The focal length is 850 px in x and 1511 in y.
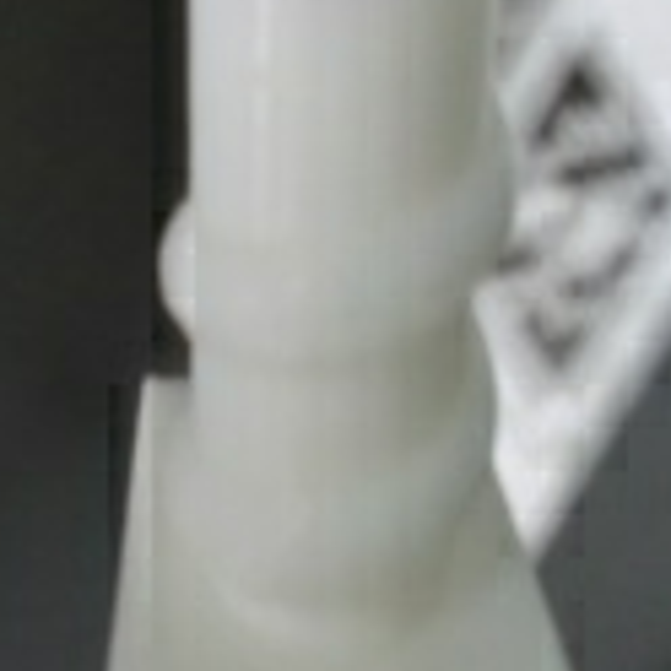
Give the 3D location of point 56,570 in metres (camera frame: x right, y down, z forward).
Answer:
(-0.055, 0.026, 0.165)

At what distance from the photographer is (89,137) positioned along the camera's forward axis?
149 mm

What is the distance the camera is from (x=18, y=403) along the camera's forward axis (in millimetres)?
158

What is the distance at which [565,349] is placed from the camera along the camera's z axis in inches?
6.26

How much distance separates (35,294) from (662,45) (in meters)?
0.112

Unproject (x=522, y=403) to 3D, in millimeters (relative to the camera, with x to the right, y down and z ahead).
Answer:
(34, 7, 160)

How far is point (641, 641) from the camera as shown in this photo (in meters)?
0.186

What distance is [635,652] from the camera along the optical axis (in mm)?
187

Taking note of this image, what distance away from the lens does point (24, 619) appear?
16.7 centimetres

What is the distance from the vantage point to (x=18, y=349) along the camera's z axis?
6.12 inches

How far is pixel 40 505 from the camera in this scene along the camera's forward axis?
0.162m

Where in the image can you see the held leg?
[327, 592]
